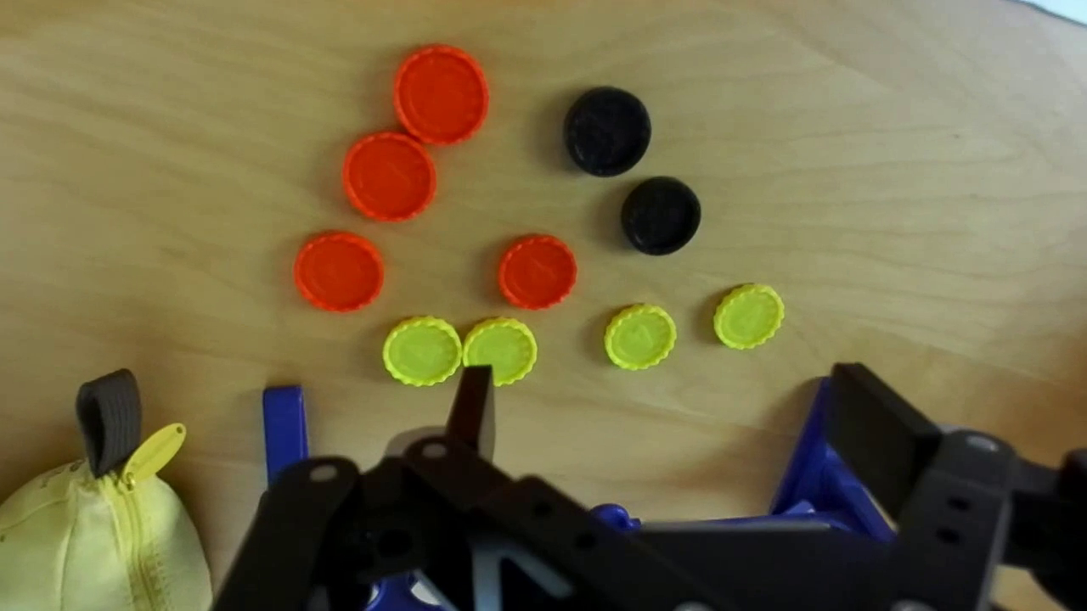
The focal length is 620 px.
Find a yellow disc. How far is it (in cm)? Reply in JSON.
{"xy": [639, 336], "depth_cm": 27.7}
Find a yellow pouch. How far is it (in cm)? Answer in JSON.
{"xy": [99, 544], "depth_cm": 23.5}
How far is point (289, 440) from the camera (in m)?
0.263
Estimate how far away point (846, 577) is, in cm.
8.6
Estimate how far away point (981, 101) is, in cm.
25.5
